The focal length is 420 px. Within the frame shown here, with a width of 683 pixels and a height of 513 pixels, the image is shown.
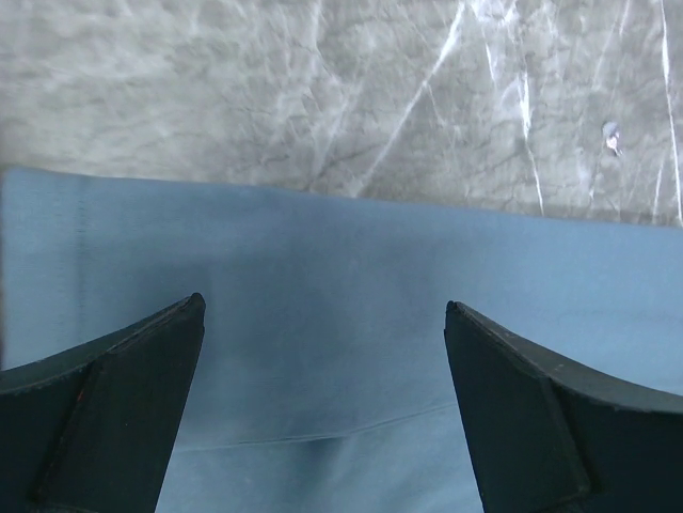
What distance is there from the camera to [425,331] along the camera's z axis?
0.20 metres

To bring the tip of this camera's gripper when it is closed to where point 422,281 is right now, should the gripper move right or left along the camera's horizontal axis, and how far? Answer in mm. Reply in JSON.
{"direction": "right", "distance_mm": 44}

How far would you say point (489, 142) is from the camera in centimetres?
20.5

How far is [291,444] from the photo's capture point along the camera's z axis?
18.8cm

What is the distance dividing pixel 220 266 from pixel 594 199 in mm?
200

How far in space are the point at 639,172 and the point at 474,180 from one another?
0.359ft

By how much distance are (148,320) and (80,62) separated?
0.10m

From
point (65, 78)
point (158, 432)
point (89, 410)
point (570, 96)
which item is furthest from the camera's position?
point (570, 96)

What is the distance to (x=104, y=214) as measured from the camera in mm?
158

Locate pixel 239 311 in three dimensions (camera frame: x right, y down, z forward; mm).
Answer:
(-42, 22, 173)

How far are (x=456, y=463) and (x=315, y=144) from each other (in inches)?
6.85

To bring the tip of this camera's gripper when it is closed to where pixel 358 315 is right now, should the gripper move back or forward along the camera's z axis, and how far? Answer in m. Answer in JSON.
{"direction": "forward", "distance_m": 0.039}

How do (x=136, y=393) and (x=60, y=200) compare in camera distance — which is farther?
(x=60, y=200)

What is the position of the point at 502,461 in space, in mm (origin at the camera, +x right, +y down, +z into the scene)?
(38, 47, 97)

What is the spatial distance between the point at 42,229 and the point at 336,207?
113 mm

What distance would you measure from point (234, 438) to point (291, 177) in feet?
0.38

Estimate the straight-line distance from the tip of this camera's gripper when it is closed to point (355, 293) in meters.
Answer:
0.04

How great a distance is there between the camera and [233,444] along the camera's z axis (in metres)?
0.18

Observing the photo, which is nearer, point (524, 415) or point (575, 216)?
point (524, 415)

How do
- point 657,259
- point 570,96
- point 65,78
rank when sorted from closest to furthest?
point 65,78 → point 570,96 → point 657,259

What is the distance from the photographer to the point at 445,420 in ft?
0.69

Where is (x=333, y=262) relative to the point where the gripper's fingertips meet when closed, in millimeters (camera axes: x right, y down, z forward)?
(3, -16, 32)

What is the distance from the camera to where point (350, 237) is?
183mm

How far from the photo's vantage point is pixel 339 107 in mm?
181

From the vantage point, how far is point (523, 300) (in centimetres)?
21.8

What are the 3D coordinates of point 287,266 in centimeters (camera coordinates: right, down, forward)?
(-2.2, 0.3, 17.6)

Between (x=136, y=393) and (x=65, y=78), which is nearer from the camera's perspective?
(x=136, y=393)
